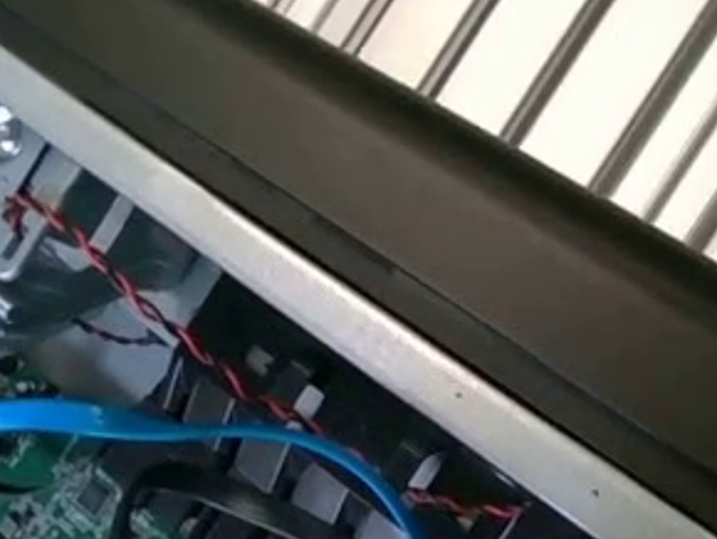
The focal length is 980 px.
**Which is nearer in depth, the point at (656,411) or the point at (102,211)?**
The point at (656,411)

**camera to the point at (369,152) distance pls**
About 182 millimetres

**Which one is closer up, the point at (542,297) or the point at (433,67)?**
The point at (542,297)

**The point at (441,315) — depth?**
About 169 millimetres

